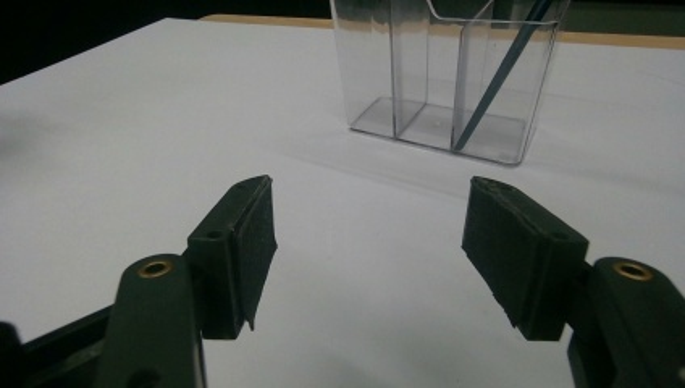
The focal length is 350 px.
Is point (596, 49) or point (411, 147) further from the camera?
point (596, 49)

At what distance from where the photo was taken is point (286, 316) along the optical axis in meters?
0.164

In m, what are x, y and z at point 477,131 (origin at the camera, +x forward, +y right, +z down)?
(0.214, 0.083, -0.038)

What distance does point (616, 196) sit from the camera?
0.631 ft

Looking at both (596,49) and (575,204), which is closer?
(575,204)

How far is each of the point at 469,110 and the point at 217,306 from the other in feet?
0.600

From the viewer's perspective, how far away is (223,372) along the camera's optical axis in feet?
0.486

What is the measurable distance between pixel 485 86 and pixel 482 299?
114 millimetres

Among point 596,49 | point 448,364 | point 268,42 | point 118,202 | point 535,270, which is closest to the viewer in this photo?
point 535,270

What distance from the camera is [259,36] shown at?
1.589ft

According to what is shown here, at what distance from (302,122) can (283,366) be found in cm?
20.0

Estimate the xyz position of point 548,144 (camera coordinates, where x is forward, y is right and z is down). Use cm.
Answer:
(23.3, 13.8, -3.3)

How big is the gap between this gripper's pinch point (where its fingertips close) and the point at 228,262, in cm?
5.1

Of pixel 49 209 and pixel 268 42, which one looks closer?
pixel 49 209

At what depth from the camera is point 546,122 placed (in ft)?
0.827

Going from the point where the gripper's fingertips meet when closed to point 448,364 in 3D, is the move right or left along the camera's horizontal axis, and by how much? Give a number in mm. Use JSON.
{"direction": "right", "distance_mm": 34}

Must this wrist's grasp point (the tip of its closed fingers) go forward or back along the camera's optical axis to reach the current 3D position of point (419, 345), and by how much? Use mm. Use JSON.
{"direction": "forward", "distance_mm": 34}

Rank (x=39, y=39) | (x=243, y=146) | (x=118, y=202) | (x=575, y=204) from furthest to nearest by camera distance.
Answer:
(x=39, y=39), (x=243, y=146), (x=118, y=202), (x=575, y=204)

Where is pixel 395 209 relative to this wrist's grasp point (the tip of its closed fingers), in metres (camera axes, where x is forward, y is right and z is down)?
(0.095, 0.022, 0.003)

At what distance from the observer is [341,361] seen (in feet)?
0.478

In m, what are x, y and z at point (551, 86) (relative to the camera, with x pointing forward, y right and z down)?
(0.288, 0.173, -0.088)

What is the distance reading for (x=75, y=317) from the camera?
7.00 inches

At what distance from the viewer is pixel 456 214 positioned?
0.198m

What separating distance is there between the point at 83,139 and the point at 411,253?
317 millimetres

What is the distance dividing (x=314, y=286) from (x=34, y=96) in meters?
0.450

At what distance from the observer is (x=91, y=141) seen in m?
0.315
